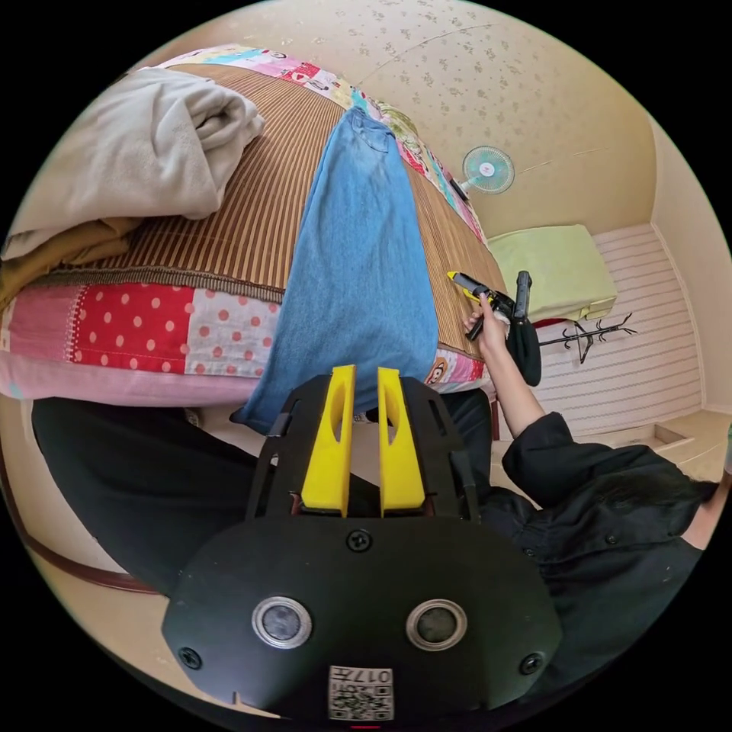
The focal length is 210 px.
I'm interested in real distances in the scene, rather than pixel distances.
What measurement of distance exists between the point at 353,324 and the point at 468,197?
1.652 m

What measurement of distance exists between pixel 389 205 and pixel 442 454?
486mm

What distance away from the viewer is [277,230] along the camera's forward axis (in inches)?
7.70

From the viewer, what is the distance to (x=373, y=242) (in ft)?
0.958

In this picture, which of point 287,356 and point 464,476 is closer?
point 464,476

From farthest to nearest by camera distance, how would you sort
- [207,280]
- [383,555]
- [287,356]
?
[287,356]
[207,280]
[383,555]

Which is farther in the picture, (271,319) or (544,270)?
(544,270)

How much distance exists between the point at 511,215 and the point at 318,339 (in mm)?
2226

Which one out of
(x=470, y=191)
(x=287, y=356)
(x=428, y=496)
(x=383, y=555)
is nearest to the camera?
(x=383, y=555)

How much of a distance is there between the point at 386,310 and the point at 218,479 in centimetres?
27.2

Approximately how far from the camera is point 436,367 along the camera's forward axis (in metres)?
0.413

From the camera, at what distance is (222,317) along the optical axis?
15.7 centimetres

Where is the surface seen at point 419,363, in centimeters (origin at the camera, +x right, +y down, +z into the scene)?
(8.1, -1.7, 33.6)

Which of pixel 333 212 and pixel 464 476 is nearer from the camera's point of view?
pixel 464 476

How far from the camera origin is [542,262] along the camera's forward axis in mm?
1432

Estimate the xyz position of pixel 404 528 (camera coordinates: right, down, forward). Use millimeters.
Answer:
(10, 41, 48)

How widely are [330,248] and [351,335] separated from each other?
0.110 metres

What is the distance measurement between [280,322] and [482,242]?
1366mm

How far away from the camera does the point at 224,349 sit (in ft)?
0.548

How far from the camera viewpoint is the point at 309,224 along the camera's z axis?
0.208m

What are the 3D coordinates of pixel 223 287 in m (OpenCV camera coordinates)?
(-0.126, -0.075, 0.152)

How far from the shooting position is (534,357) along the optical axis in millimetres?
693

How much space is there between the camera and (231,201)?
15.8 centimetres
